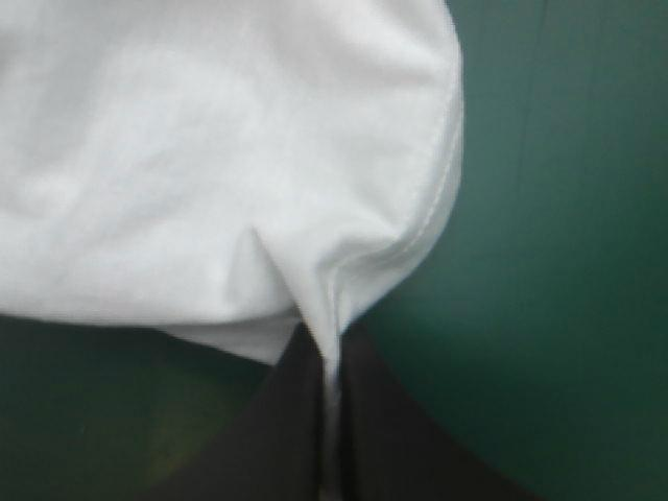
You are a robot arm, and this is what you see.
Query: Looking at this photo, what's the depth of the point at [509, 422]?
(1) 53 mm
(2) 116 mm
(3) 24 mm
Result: (2)
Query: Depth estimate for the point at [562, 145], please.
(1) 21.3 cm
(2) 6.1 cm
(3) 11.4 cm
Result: (3)
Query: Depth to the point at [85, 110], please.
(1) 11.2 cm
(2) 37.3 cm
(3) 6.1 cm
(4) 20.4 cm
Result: (1)
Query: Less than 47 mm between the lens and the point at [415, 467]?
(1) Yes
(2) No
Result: (2)
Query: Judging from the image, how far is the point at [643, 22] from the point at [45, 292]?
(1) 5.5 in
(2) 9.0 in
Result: (1)
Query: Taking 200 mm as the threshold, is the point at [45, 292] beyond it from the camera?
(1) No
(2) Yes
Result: (1)
